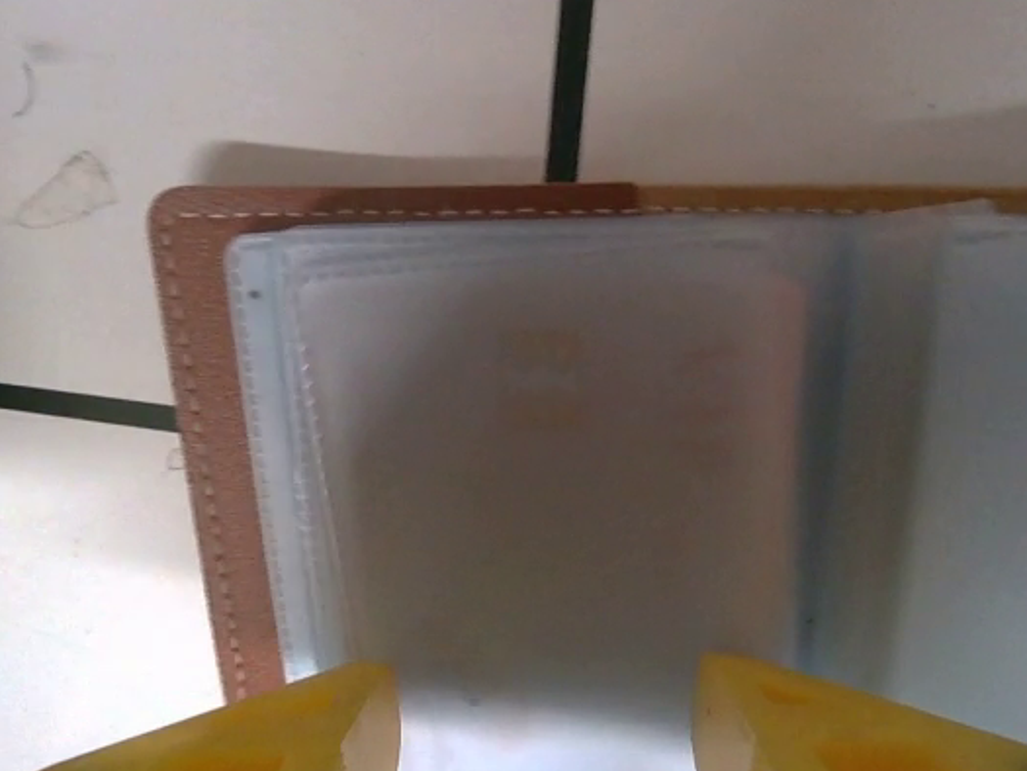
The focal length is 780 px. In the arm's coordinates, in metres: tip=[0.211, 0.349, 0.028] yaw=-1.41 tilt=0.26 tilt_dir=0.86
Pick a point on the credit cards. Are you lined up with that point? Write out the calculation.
Credit cards: at (568, 451)
Spot straight below the gripper: (551, 678)
Offset right in the picture ≈ 0.002 m
Offset up in the picture ≈ 0.030 m
Picture right, in the arm's axes = (cos(yaw), sin(yaw)) = (cos(-1.41), sin(-1.41)) = (0.160, -0.987)
Picture up, in the arm's axes = (-sin(yaw), cos(yaw)) = (0.987, 0.160)
Move = offset right × picture right + offset up × picture up = 0.002 × (0.160, -0.987) + 0.030 × (0.987, 0.160) = (0.030, 0.003) m
Target = tip + move = (0.211, 0.349) + (0.030, 0.003) = (0.241, 0.352) m
Length of the move = √(0.030² + 0.003²) = 0.030 m
Lined up (within 0.02 m)? 0.030 ≥ 0.02, so no
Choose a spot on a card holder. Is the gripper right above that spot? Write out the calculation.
Card holder: at (208, 488)
Spot straight below the gripper: (551, 678)
Offset right in the picture ≈ -0.047 m
Offset up in the picture ≈ 0.022 m
Picture right, in the arm's axes = (cos(yaw), sin(yaw)) = (cos(-1.41), sin(-1.41)) = (0.160, -0.987)
Picture up, in the arm's axes = (-sin(yaw), cos(yaw)) = (0.987, 0.160)
Move = offset right × picture right + offset up × picture up = -0.047 × (0.160, -0.987) + 0.022 × (0.987, 0.160) = (0.014, 0.050) m
Target = tip + move = (0.211, 0.349) + (0.014, 0.050) = (0.225, 0.399) m
Length of the move = √(0.014² + 0.050²) = 0.052 m
Lined up (within 0.02 m)? 0.052 ≥ 0.02, so no
